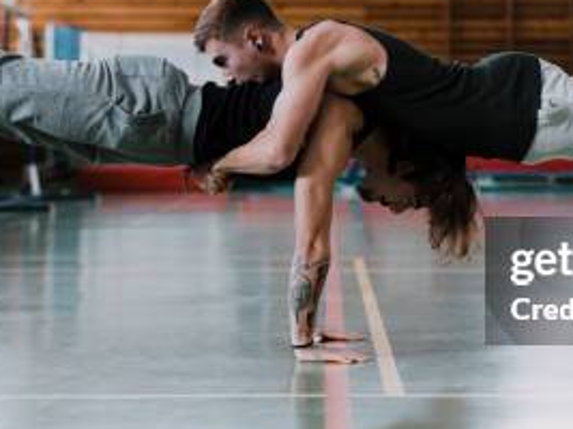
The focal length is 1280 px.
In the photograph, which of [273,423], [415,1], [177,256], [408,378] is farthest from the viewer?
[415,1]

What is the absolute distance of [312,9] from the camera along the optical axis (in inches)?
543

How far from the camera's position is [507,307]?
3.85 metres

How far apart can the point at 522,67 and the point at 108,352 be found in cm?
119

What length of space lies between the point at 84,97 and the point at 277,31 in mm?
463

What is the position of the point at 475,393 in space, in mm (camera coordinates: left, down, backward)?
(-376, 356, -2555)

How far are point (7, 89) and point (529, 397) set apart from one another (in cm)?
134

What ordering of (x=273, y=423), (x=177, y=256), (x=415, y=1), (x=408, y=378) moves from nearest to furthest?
(x=273, y=423), (x=408, y=378), (x=177, y=256), (x=415, y=1)

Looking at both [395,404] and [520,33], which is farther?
[520,33]

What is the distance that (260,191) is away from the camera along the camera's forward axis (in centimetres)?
1335

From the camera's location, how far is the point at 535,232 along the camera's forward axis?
693cm

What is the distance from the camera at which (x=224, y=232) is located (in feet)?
23.1

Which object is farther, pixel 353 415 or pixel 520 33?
pixel 520 33

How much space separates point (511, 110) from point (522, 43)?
1134 cm

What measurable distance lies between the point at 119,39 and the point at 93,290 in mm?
9605

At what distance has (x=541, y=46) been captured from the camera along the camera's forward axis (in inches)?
545

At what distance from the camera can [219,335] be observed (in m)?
3.36

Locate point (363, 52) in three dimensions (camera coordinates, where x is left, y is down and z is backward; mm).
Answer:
(-163, -343, -2694)

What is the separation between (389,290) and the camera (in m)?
4.37

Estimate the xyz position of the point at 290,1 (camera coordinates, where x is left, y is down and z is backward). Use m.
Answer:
(-0.04, -2.31, -13.78)

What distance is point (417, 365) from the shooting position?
289 cm

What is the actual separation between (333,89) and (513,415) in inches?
32.5
